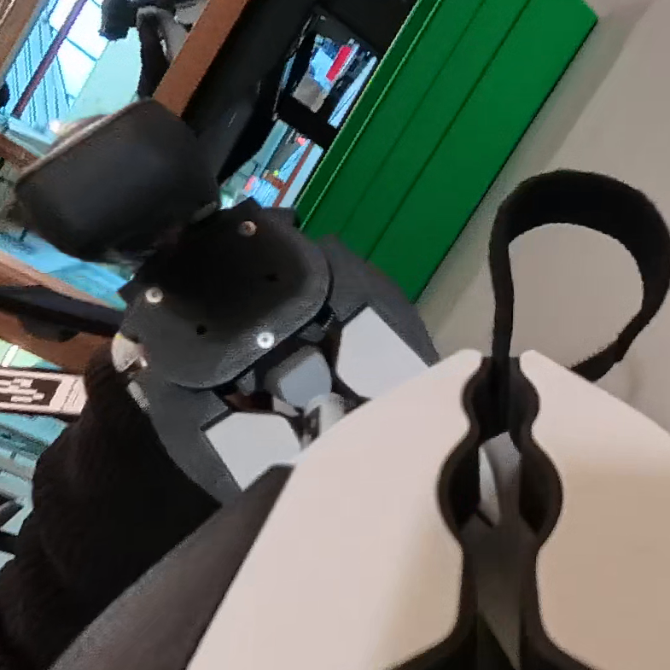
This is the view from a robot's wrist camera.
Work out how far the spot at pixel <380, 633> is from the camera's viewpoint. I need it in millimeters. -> 71 mm
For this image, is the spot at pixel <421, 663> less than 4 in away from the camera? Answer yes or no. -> yes
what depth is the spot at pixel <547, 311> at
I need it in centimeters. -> 32.3 cm
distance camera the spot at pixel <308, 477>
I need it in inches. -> 3.8 in
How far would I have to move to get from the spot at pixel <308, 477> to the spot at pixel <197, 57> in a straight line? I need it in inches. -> 31.7 in
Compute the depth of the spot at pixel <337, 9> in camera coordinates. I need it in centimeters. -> 89.8 cm
